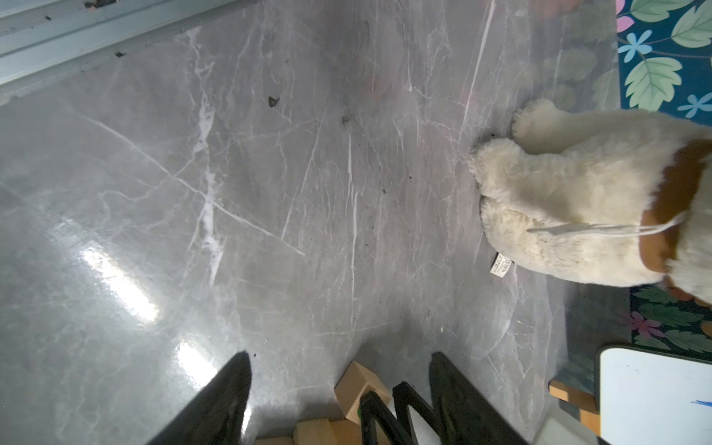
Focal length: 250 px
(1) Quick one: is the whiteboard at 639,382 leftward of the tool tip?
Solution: No.
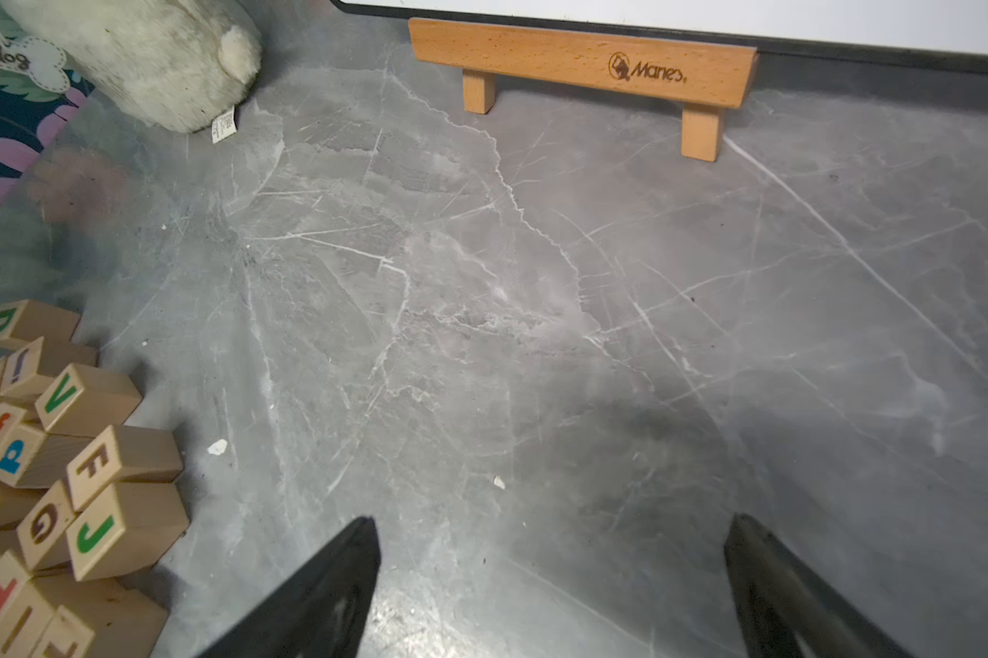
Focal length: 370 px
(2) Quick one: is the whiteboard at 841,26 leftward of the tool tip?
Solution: No.
